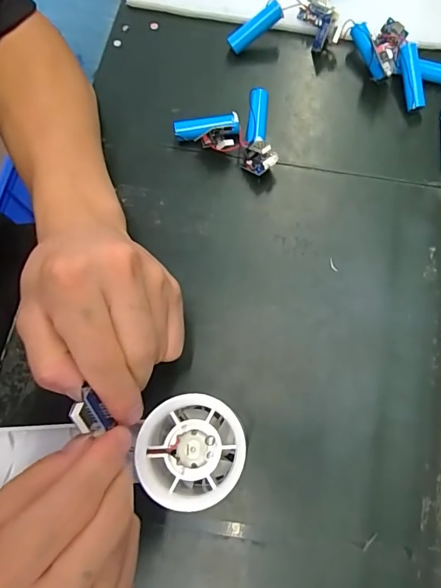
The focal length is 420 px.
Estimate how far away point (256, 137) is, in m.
0.32
